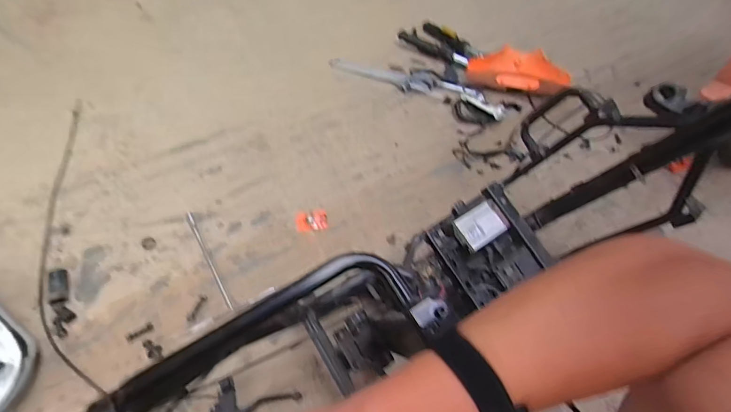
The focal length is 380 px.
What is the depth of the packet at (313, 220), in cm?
90.3
